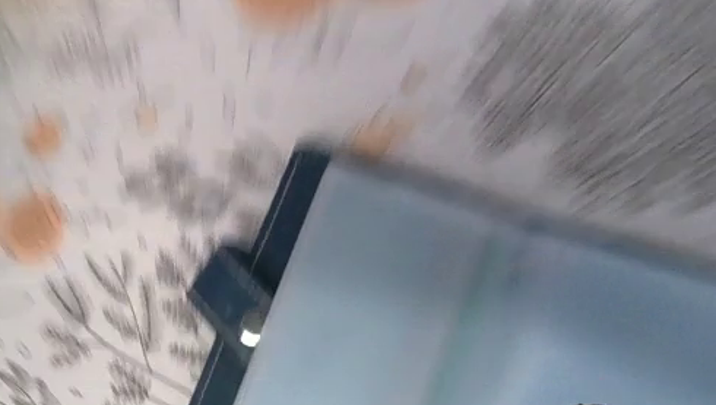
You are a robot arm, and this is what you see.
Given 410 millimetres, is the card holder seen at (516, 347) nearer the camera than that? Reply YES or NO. YES
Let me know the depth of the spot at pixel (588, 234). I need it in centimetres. approximately 19.2 centimetres
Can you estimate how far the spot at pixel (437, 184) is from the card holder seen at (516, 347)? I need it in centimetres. approximately 5.4 centimetres
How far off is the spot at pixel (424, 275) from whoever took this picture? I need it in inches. approximately 7.8 inches
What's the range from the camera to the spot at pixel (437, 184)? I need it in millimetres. approximately 204 millimetres
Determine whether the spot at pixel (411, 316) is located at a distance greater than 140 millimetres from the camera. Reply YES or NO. YES
